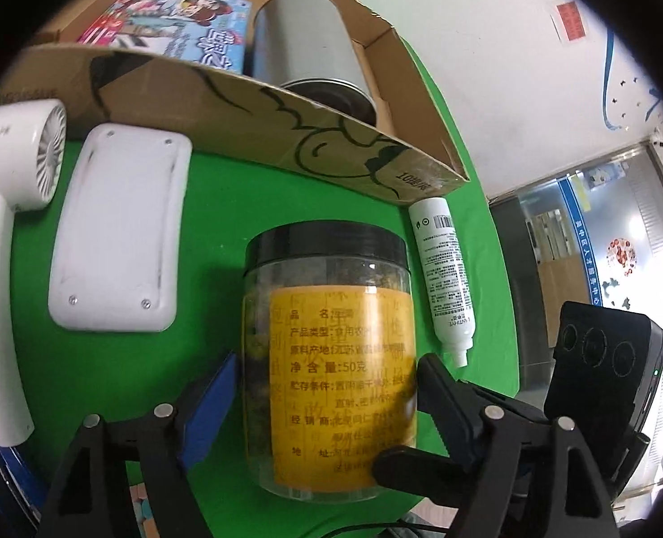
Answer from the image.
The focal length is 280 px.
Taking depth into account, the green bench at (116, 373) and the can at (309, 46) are 22.2 cm apart.
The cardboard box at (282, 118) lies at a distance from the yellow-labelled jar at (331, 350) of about 12.6 cm.
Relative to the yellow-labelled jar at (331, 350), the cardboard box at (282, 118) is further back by 4.7 cm.
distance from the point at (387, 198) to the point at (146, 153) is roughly 21.9 cm
